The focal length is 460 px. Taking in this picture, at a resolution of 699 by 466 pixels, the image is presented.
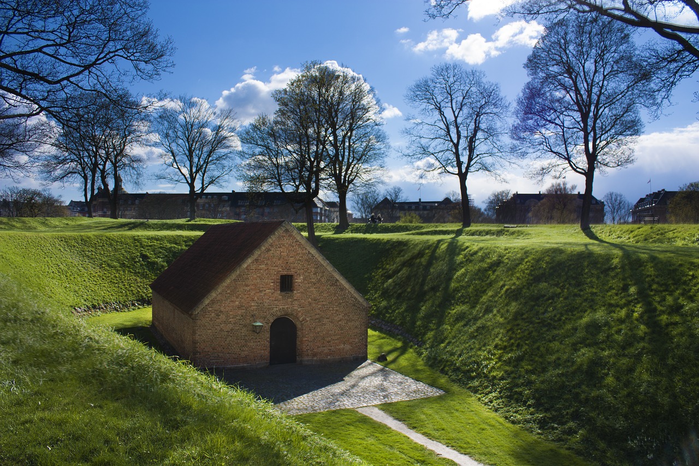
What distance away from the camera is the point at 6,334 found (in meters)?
10.2

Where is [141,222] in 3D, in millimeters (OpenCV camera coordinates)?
(-22800, -1195, 50281)

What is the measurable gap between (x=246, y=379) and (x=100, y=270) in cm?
1907

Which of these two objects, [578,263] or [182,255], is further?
[182,255]

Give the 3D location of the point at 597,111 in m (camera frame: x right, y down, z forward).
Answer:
(15.13, -7.43, 28.02)

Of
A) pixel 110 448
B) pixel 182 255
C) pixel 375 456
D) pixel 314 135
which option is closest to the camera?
pixel 110 448

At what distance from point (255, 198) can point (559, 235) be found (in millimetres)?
24201

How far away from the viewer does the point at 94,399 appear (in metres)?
8.01

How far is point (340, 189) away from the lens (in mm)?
42344

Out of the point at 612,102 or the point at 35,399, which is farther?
the point at 612,102

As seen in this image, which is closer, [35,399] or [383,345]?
[35,399]

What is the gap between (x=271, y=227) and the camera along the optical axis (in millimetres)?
18547

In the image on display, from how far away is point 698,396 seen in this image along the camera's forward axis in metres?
11.1

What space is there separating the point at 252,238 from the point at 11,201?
239 feet

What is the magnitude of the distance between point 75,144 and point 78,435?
29.8ft

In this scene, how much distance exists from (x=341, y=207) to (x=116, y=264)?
70.8ft

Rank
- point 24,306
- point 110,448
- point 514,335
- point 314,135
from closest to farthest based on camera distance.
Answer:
point 110,448 < point 24,306 < point 514,335 < point 314,135

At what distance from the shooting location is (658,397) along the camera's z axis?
11602mm

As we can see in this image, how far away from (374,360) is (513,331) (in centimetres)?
604

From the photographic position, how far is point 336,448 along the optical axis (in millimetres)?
9164

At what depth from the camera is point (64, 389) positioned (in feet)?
26.8

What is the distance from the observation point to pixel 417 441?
12.3 metres

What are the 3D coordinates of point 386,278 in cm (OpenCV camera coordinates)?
(239, 297, 2978)
